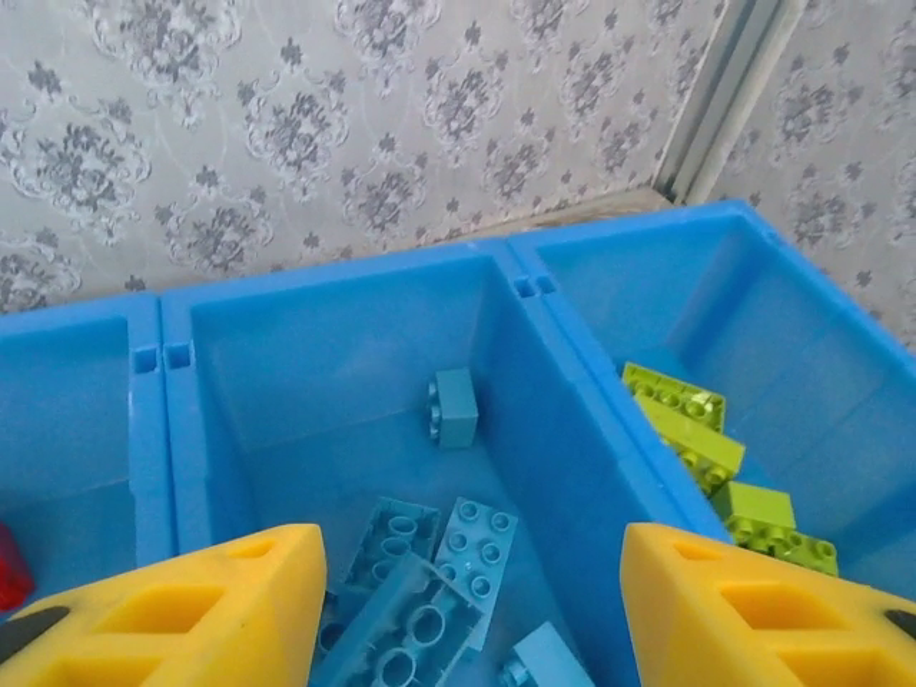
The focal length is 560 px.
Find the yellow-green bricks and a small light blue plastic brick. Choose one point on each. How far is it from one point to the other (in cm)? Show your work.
Yellow-green bricks: pixel (702, 444), depth ≈ 29.9 cm
Small light blue plastic brick: pixel (455, 408), depth ≈ 29.7 cm
Difference across the image ≈ 13.3 cm
Depth difference = 29.9 - 29.7 = 0.2 cm
Total distance = √(difference across the image² + depth difference²) = √(13.3² + 0.2²) = 13.3 cm
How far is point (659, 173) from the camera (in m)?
0.556
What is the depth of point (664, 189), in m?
0.561
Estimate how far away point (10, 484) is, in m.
0.252
